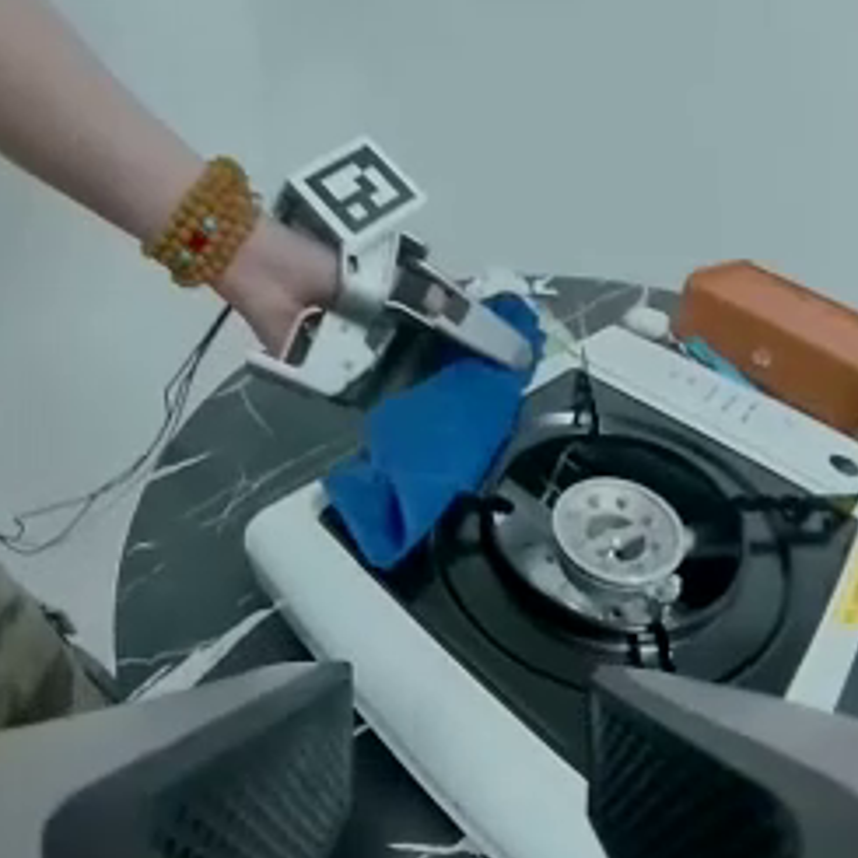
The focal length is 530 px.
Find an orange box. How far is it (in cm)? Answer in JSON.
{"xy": [831, 362], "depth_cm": 45.6}
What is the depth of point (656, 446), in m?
0.304
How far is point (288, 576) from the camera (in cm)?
24.9
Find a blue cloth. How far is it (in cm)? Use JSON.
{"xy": [386, 492], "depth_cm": 27.1}
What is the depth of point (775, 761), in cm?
6.2
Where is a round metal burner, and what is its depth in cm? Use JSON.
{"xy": [621, 537], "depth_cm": 25.7}
